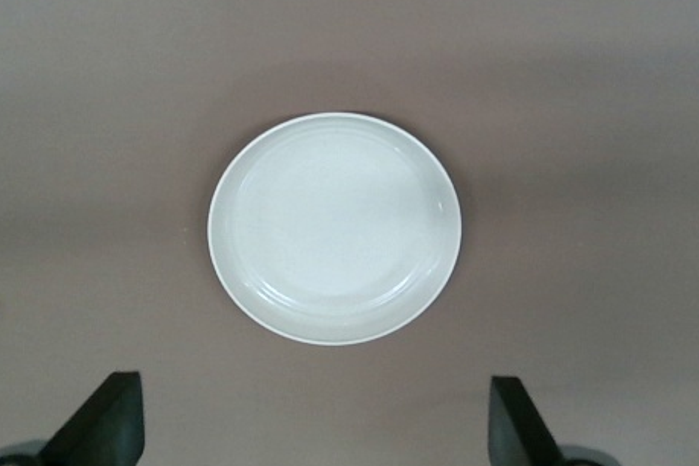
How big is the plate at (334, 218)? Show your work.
Physical size ≈ 19.7 cm
Opposite edges: (209, 229), (460, 229)
Size in the image = 460 - 209 = 251 px
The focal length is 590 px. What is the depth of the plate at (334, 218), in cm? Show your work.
Distance = focal length * physical size / size in the image = 590 * 19.7 / 251 = 46.3 cm
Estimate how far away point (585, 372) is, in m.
0.544
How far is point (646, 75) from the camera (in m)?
0.460
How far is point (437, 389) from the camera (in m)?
0.541
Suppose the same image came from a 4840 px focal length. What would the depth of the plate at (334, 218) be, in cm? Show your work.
Distance = focal length * physical size / size in the image = 4840 * 19.7 / 251 = 379.9 cm
